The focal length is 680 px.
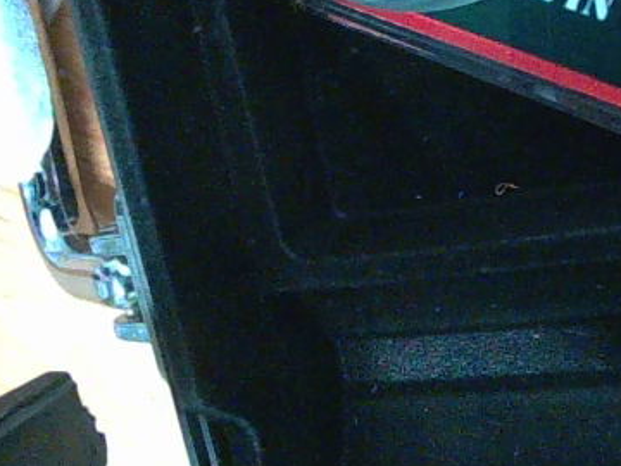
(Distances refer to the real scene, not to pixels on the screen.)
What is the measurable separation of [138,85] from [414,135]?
4.3 cm

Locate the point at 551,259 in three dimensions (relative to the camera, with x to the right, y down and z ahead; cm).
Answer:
(3.2, 0.4, 8.7)

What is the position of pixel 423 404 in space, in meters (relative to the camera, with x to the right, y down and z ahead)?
(0.020, 0.030, 0.119)

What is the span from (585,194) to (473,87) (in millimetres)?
24

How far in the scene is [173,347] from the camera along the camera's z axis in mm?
94

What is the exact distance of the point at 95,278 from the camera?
0.387 ft

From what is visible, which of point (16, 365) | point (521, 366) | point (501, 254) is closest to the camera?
point (501, 254)

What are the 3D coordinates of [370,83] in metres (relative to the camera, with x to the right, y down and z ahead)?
(0.010, -0.024, 0.108)

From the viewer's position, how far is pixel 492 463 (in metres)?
0.111

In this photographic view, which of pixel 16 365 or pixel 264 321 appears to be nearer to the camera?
pixel 264 321

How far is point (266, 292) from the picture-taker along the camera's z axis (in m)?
0.104

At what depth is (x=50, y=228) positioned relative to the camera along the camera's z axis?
135 mm

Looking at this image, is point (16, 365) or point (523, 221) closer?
point (523, 221)

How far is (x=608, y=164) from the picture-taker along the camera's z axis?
0.315ft

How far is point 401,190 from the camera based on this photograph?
11.1cm

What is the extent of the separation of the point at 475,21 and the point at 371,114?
23 mm

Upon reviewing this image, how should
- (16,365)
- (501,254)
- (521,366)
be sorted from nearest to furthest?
1. (501,254)
2. (521,366)
3. (16,365)

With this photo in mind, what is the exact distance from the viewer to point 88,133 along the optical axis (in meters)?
0.141

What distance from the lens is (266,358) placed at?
10.6cm

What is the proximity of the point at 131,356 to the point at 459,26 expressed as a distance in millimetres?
98

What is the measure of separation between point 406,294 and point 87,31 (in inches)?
2.39

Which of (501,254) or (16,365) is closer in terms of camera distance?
(501,254)
